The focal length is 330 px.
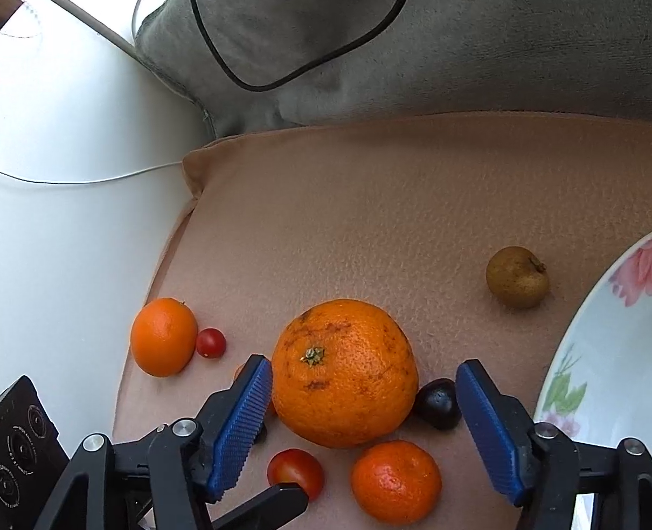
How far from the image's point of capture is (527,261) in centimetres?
12.2

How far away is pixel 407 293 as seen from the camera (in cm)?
17.7

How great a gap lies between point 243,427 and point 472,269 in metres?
0.130

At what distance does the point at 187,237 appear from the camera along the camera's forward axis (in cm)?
38.1

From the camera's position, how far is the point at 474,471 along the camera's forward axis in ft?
0.386

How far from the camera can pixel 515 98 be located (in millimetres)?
141

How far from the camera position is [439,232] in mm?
178

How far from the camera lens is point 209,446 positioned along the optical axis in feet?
0.226

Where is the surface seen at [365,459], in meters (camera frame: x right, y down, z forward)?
(0.015, 0.083, 0.124)

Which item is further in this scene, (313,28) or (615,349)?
(313,28)

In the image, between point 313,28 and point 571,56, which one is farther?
point 313,28

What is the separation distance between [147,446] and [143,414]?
311mm

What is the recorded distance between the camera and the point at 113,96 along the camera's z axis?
0.294 metres

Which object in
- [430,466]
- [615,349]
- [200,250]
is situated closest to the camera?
[615,349]

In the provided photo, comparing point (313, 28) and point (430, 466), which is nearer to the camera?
point (430, 466)

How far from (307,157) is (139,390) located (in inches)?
12.55

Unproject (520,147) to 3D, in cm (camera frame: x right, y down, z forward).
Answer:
(10.8, -6.8, 15.6)

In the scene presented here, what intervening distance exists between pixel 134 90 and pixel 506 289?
16.62 inches

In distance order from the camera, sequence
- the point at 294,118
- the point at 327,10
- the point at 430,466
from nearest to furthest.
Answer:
1. the point at 430,466
2. the point at 327,10
3. the point at 294,118

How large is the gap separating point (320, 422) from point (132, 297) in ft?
1.142

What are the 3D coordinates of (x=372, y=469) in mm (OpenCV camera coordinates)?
(17, 84, 117)

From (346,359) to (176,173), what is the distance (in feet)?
1.173

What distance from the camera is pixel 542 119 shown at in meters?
0.146
